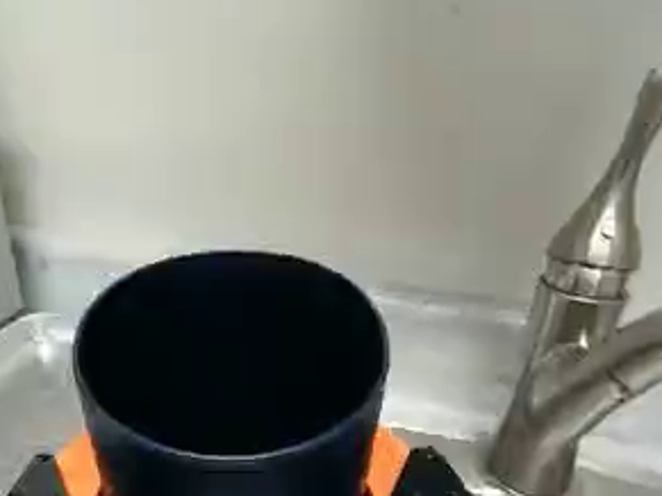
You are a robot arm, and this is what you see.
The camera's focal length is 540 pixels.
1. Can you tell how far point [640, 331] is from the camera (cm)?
27.0 cm
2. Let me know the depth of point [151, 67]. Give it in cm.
47.5 cm
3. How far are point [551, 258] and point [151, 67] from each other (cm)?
34.8 cm
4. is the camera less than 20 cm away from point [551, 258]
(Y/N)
N
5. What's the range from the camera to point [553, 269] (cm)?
34.5 cm
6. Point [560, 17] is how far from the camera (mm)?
404 mm
